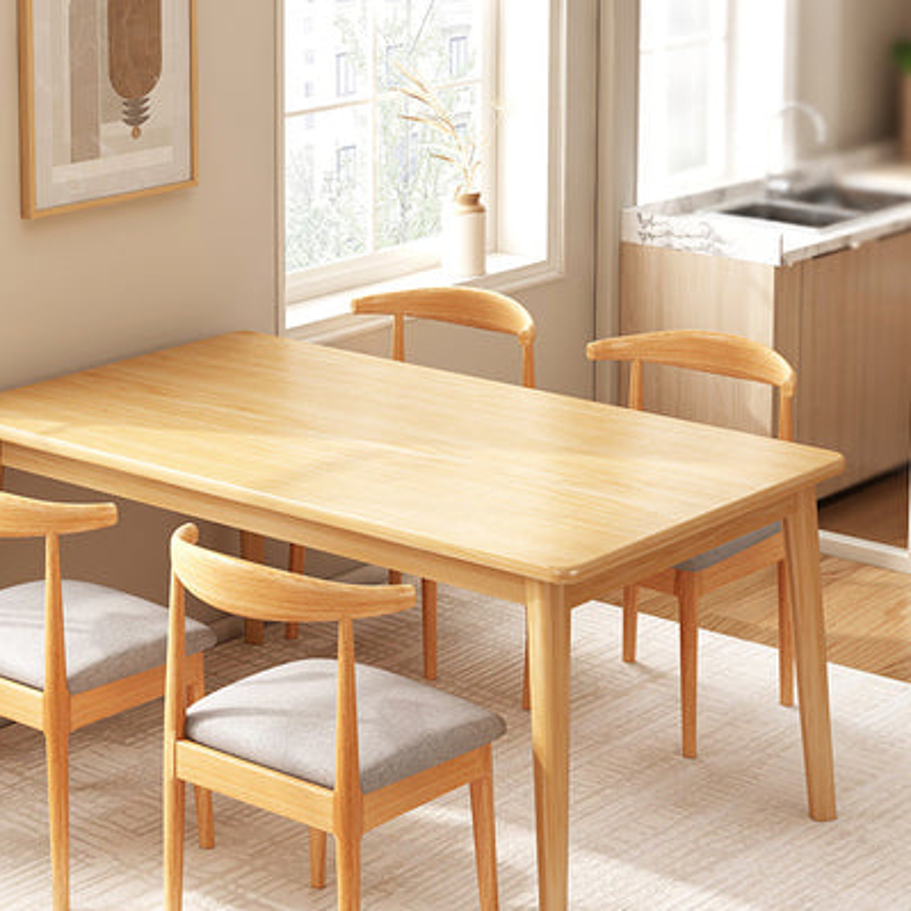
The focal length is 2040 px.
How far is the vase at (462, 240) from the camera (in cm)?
527.0
